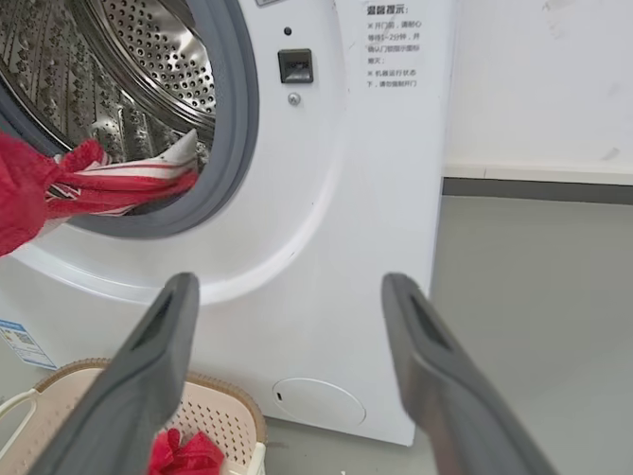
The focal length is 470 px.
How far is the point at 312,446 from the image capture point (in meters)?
0.595

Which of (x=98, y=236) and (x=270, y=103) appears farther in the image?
(x=98, y=236)

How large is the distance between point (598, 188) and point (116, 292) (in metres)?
0.889

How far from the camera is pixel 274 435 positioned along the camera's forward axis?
61.1 cm

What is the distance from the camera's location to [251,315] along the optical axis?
464 mm

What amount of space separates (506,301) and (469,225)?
0.209m

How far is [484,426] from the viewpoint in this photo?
0.072 metres

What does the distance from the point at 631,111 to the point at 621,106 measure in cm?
2.0

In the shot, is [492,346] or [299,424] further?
[492,346]

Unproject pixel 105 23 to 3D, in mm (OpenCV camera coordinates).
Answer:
(-347, -353, 744)

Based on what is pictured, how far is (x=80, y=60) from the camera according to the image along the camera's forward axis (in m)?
0.665

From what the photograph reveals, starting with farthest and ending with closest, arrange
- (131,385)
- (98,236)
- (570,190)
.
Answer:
1. (570,190)
2. (98,236)
3. (131,385)

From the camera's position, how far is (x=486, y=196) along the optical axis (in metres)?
1.001

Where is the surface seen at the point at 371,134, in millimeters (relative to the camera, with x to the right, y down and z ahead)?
(36, -68, 311)

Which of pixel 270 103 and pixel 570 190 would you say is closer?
pixel 270 103

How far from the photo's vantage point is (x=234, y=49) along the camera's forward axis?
0.315m

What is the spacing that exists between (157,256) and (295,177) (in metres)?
0.195

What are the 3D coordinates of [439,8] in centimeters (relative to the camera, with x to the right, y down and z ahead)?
(6.6, -12.3, 25.7)

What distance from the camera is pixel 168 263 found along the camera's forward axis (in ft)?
1.560

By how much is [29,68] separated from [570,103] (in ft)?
2.794

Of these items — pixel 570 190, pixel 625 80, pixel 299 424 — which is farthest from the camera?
pixel 570 190

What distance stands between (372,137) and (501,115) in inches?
26.63

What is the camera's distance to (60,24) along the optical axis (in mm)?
624
